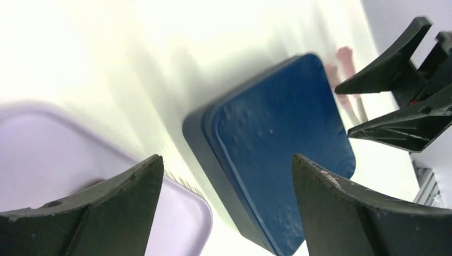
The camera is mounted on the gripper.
**Question:** Tell me how much farther the gripper must advance to line up with the lilac tray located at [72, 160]. Roughly is fine.
**Answer:** 0.03m.

**Question:** Checking alignment with the lilac tray: does the arm go left or right?
**Answer:** Left.

